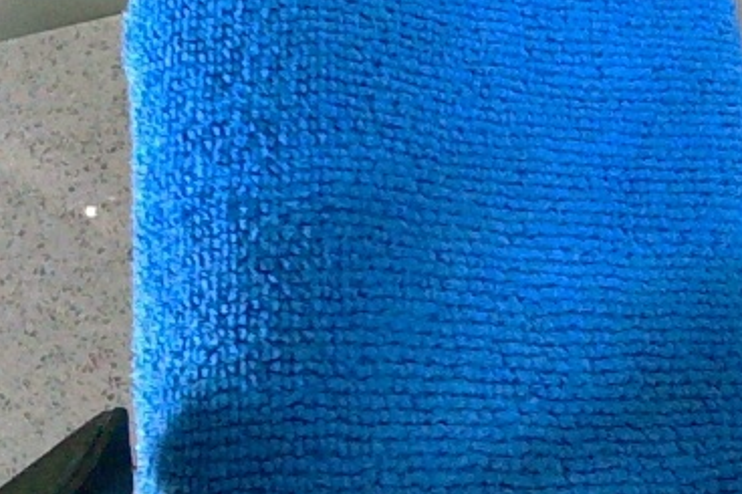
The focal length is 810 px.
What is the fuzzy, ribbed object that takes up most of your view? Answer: a microfibre towel
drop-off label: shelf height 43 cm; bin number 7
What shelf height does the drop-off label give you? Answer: 43 cm
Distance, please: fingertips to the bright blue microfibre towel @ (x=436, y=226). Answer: 1.2 in.
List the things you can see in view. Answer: blue cloth, speckled surface, dark shape at bottom left
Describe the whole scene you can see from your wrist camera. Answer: A bright blue, fuzzy cloth with a ribbed weave fills most of the view. To its left is a pale, speckled surface with a small bright white spot on it. A dark shape, possibly part of the gripper, pokes in at the bottom left corner.
